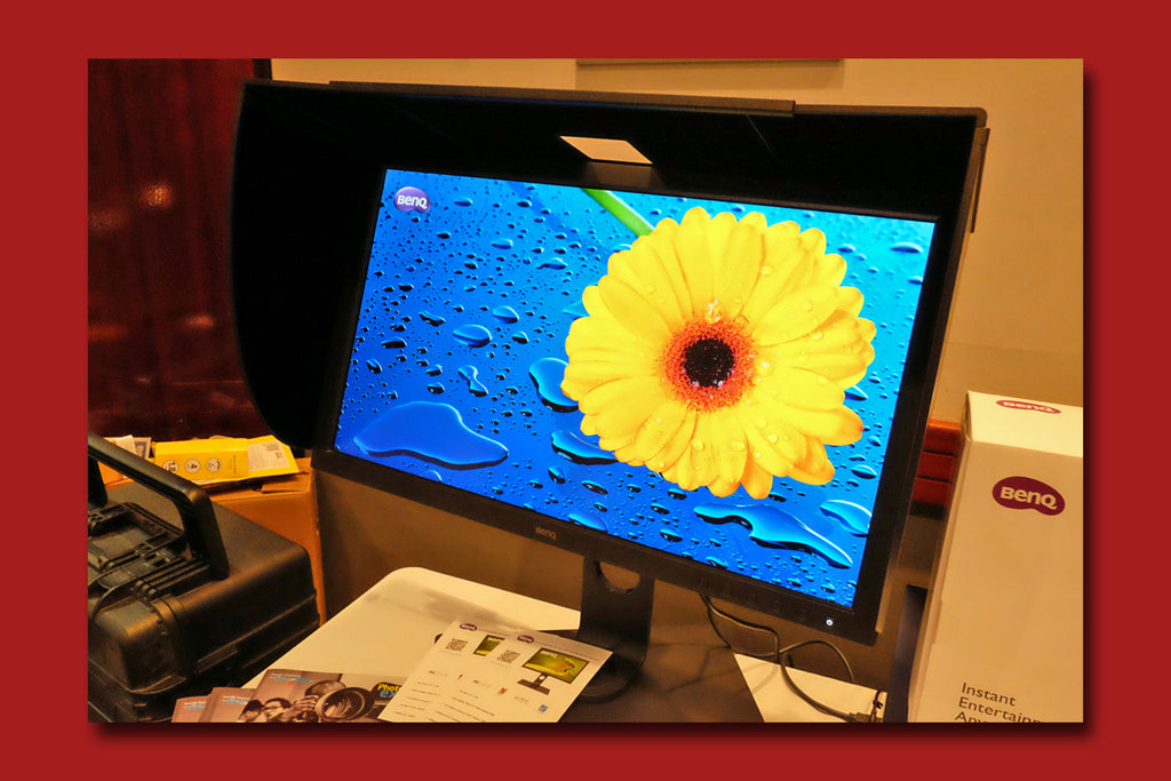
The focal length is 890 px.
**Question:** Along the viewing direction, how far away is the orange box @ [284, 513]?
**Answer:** 1212 mm

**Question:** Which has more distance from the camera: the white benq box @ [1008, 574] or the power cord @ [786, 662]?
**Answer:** The power cord

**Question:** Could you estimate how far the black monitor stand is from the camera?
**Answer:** 829 mm

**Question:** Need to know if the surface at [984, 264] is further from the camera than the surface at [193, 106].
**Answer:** No

